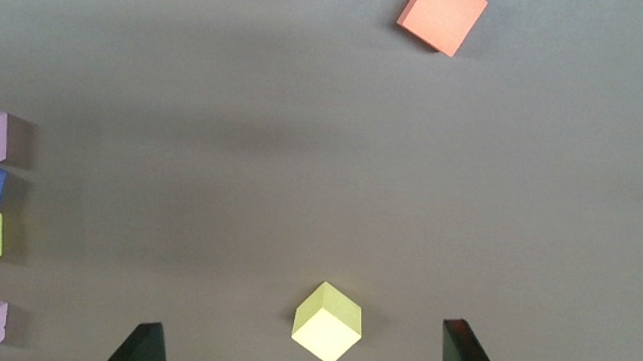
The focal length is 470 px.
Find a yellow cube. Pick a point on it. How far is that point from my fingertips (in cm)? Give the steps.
Where the fingertips would meet: pixel (304, 328), depth ~ 16.4 cm
Yellow cube: pixel (326, 328), depth ~ 56.7 cm
Ahead = object depth - fingertip depth = 56.7 - 16.4 = 40.3 cm
Right of the fingertips ~ -0.1 cm
Down from the fingertips ~ 14.7 cm
Straight-line distance = sqrt(ahead**2 + right**2 + down**2) = sqrt(40.3**2 + (-0.1)**2 + 14.7**2) = 42.9 cm
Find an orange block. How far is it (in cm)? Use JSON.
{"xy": [443, 11], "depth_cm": 45.1}
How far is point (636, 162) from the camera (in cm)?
55.2
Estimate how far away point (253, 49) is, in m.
0.527
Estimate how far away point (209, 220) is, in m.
0.593
